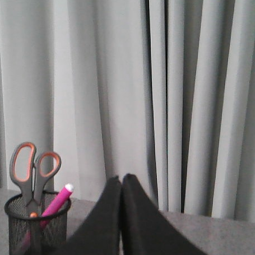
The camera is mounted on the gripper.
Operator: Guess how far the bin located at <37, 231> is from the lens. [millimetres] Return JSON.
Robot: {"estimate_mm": 365}
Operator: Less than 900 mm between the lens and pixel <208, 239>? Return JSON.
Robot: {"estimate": true}
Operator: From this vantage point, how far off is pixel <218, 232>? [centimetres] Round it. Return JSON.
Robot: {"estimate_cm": 52}
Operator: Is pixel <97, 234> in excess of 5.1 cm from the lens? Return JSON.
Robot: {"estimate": true}
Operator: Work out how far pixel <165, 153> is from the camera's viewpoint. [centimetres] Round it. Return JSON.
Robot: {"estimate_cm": 60}
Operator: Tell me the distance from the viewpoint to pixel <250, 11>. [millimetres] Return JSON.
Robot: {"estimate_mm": 511}
